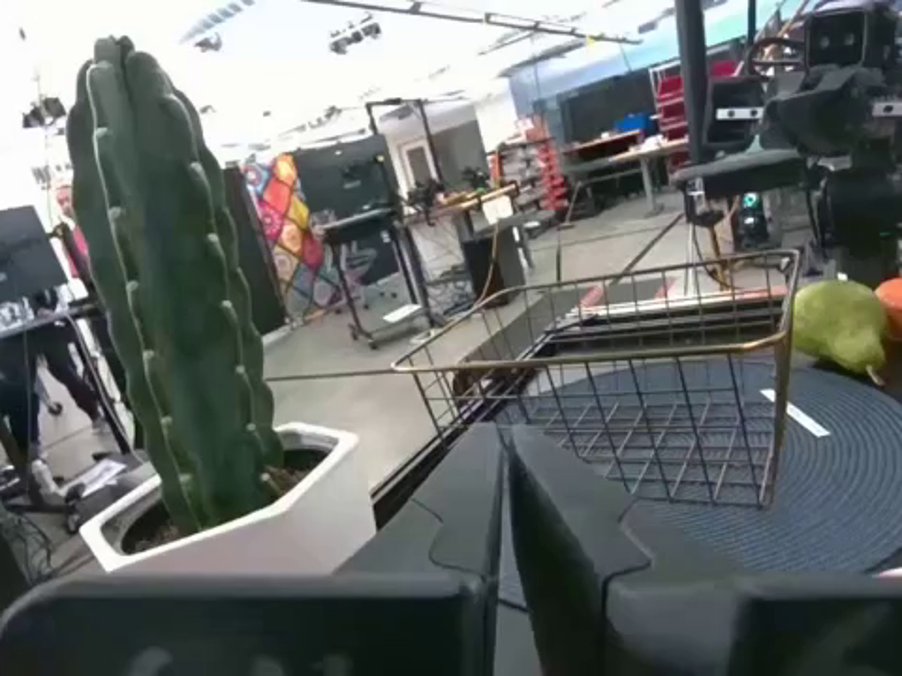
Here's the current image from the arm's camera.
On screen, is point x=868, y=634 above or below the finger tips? Below.
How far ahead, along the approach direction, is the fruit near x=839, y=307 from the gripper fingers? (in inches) 12.8 in.
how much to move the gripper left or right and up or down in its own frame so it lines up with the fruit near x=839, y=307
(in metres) Right 0.272 m / down 0.069 m.
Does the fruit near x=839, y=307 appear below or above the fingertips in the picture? Above.
